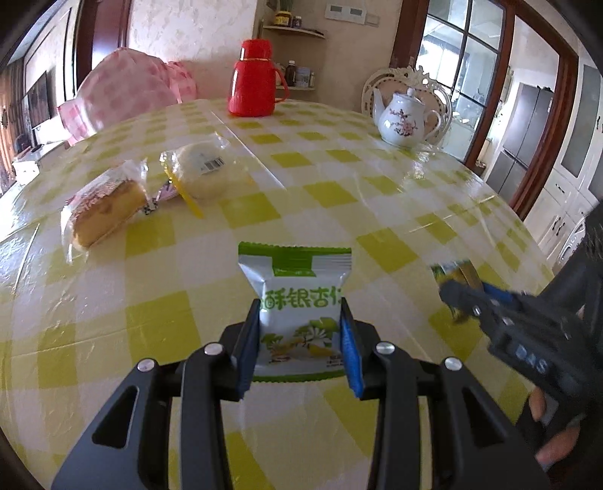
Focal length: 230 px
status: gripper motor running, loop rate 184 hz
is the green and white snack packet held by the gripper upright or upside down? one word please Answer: upright
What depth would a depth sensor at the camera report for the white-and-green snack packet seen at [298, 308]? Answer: 104 millimetres
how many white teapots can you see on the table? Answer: just one
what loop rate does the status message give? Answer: the loop rate is 184 hz.
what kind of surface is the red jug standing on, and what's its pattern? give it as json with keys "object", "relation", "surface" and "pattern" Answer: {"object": "red jug", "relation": "on", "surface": "table", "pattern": "checked"}
